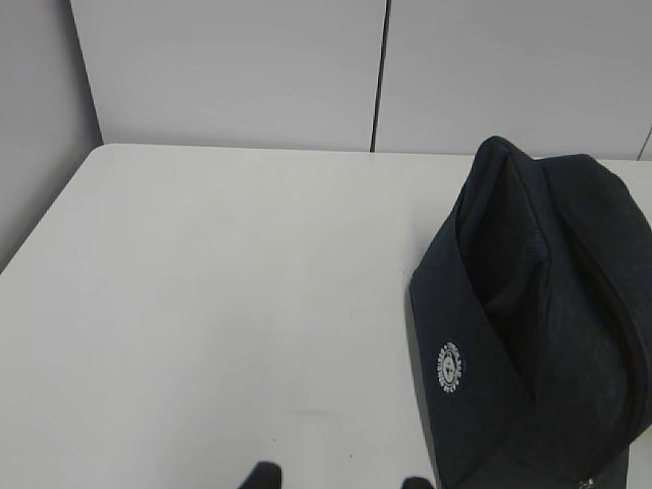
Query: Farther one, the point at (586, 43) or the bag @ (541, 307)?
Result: The point at (586, 43).
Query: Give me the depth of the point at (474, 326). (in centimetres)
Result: About 33.9 cm.
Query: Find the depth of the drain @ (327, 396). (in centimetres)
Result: Not in the image.
